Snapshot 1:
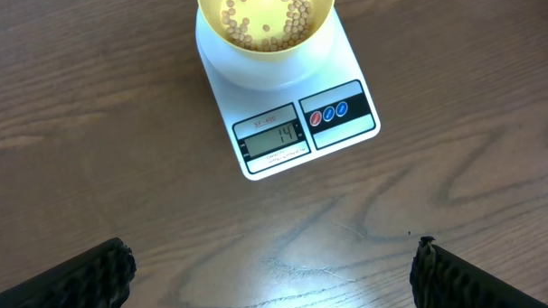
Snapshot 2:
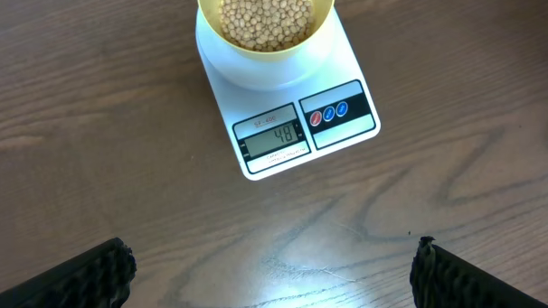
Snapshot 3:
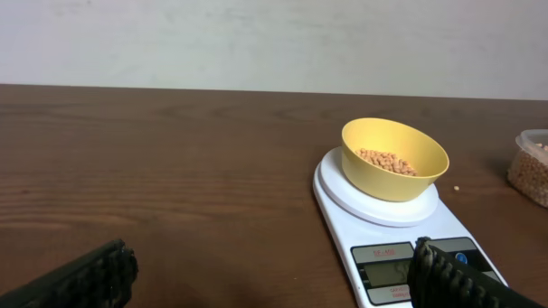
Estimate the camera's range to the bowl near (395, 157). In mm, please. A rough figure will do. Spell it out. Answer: Three hundred seventy-seven millimetres
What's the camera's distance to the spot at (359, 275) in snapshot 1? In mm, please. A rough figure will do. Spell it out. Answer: Three hundred five millimetres
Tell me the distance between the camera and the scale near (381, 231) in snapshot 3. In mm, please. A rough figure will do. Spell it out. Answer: Three hundred millimetres
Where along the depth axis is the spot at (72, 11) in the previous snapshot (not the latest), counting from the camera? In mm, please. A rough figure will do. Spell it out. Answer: Three hundred forty-four millimetres
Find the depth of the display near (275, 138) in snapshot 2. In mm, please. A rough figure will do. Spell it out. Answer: Three hundred three millimetres
